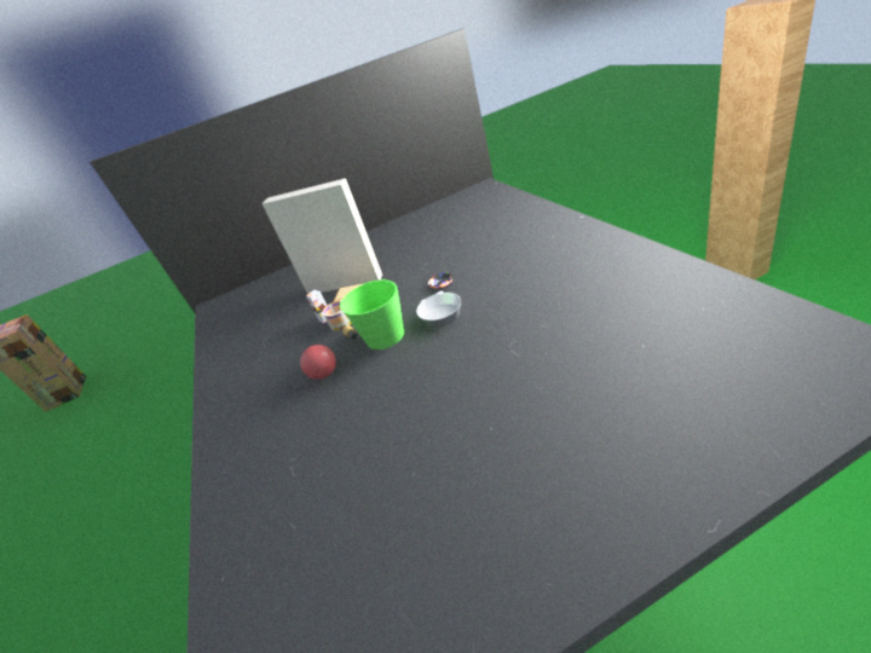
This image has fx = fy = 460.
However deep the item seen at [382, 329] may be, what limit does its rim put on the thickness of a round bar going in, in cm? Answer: approx. 9.6 centimetres
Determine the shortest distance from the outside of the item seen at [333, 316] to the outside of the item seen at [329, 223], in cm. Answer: approx. 11.3 centimetres
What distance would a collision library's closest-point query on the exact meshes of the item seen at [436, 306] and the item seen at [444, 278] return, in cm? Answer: approx. 4.4 centimetres
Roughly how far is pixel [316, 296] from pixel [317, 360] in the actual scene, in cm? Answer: approx. 19.2 centimetres
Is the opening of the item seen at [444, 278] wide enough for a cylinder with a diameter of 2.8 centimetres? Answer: yes
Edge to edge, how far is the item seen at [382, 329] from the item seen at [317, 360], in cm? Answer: approx. 5.4 centimetres
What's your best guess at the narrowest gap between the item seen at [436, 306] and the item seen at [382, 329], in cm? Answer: approx. 2.9 centimetres
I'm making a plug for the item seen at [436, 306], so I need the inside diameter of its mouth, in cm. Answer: approx. 7.8 centimetres
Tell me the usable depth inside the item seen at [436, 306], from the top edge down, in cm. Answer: approx. 1.9 centimetres
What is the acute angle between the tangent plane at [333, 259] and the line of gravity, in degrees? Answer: approx. 0 degrees
